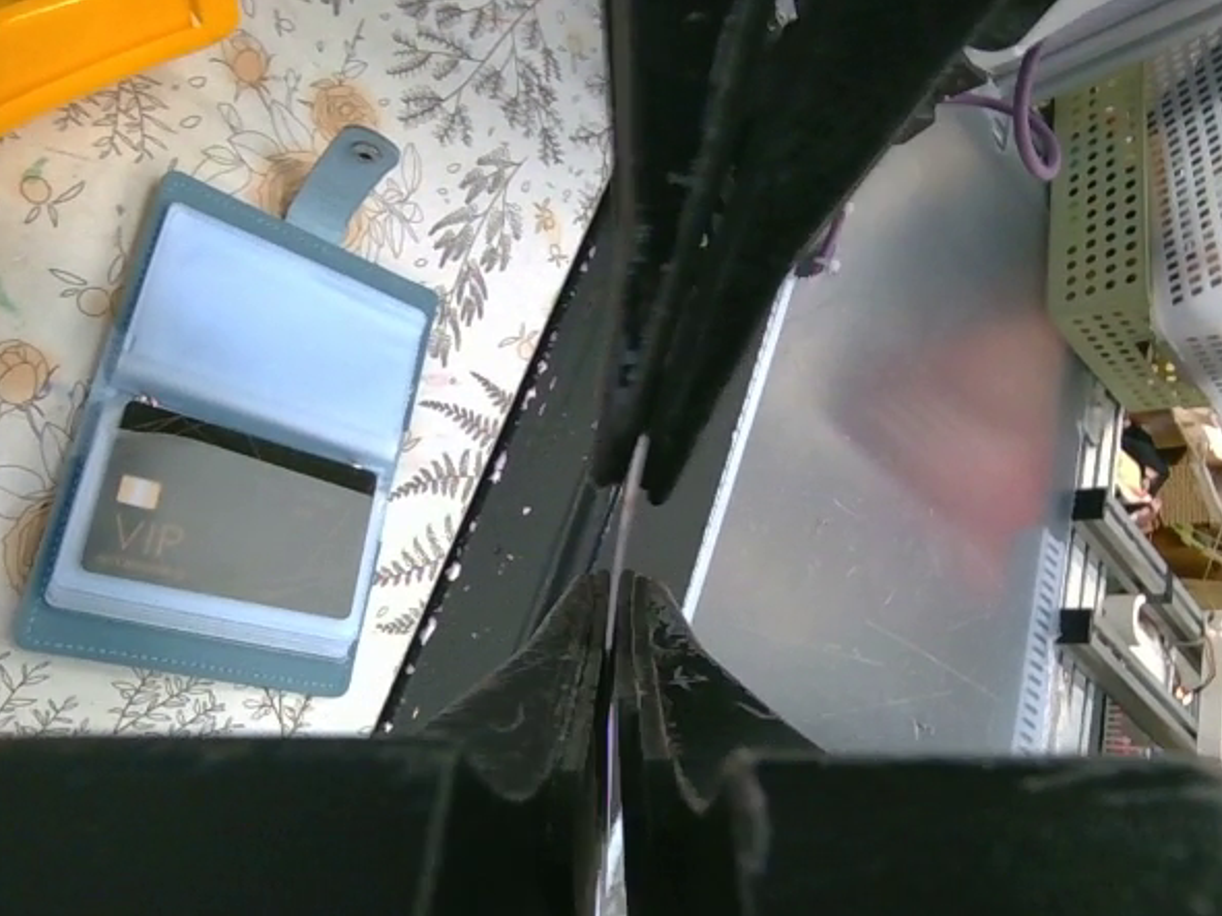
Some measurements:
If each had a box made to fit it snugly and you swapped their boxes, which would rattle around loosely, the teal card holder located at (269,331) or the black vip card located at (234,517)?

the black vip card

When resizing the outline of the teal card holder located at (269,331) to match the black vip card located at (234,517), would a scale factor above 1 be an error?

yes

